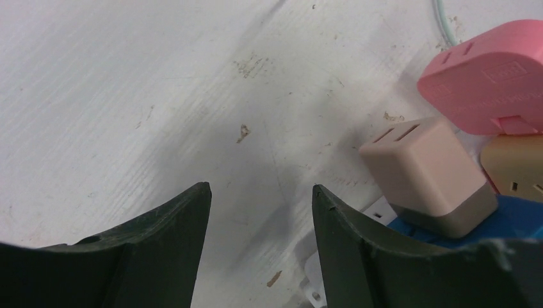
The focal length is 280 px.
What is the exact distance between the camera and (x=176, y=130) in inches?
6.14

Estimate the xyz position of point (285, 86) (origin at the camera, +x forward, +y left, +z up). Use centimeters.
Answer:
(16.5, -0.9, 4.2)

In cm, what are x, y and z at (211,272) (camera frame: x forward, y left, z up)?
(16.5, 3.5, -6.9)

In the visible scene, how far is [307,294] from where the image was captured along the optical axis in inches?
6.98

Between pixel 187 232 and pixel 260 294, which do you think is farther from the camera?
pixel 260 294

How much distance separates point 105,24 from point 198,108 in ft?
0.211

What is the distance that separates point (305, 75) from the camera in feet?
0.547

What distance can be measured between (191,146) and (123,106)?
0.042 meters

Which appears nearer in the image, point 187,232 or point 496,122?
point 187,232

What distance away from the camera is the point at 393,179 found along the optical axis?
0.128 metres

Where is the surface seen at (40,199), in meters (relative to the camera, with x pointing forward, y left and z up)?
(0.146, 0.123, -0.022)

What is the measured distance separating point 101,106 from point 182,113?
0.042m

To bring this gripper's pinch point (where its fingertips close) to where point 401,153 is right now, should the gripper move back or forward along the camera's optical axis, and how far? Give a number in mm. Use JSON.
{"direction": "back", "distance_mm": 37}

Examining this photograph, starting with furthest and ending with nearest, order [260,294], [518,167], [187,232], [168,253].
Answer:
[260,294]
[518,167]
[187,232]
[168,253]

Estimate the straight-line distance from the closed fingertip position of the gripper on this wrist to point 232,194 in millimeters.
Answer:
23

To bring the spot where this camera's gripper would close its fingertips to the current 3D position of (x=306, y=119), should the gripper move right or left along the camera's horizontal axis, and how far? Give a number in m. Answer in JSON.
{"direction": "right", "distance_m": 0.027}

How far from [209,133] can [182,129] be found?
1.5cm

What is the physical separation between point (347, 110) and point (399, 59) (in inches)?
1.90

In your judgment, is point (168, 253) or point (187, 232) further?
point (187, 232)

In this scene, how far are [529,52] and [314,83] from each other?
0.096 metres

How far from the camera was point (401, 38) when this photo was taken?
176 mm

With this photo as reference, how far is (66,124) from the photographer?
146 millimetres

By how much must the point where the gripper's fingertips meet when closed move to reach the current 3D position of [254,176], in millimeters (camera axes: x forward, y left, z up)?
(16, 4, 6)

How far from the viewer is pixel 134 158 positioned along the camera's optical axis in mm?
153

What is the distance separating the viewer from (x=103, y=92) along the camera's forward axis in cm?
14.8

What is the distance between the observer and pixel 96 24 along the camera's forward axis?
5.71 inches

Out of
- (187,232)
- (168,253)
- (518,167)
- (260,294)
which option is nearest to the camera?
(168,253)
